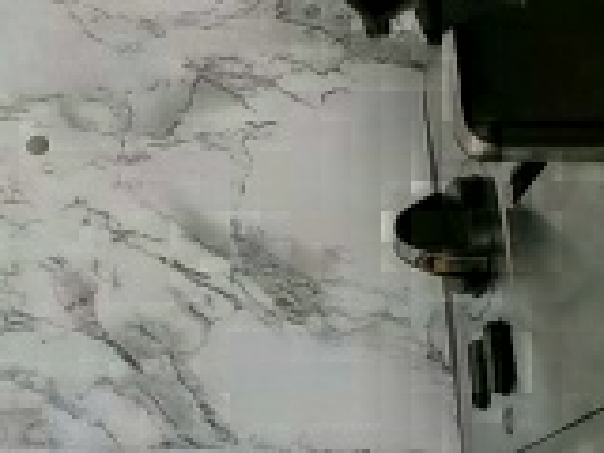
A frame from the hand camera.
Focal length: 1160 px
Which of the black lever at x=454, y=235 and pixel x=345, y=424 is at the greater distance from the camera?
Pixel x=345, y=424.
